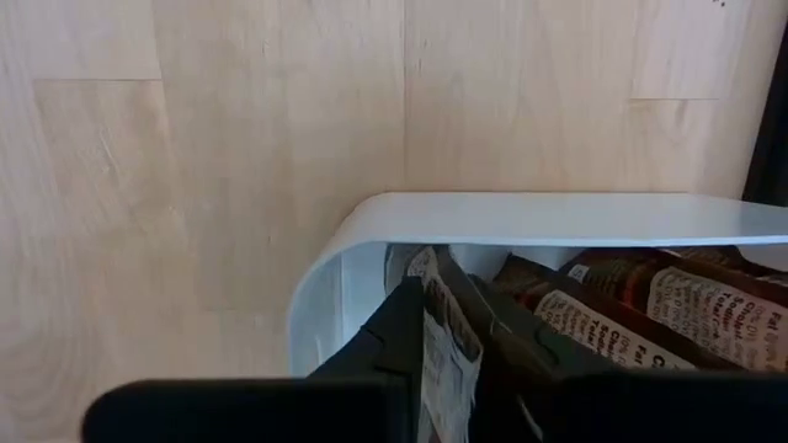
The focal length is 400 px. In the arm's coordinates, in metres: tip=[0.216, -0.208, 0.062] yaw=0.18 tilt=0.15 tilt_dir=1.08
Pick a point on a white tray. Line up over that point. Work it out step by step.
White tray: at (461, 211)
Going straight down, the gripper lands at: (405, 228)
Offset right in the picture ≈ 0.014 m
Offset up in the picture ≈ 0.016 m
Picture right, in the arm's axes = (cos(yaw), sin(yaw)) = (cos(0.18), sin(0.18)) = (0.984, 0.179)
Picture up, in the arm's axes = (-sin(yaw), cos(yaw)) = (-0.179, 0.984)
Move = offset right × picture right + offset up × picture up = 0.014 × (0.984, 0.179) + 0.016 × (-0.179, 0.984) = (0.011, 0.018) m
Goal = tip + move = (0.216, -0.208) + (0.011, 0.018) = (0.227, -0.190) m
Length of the move = √(0.011² + 0.018²) = 0.021 m
Already lined up (within 0.02 m)? 0.021 ≥ 0.02, so no
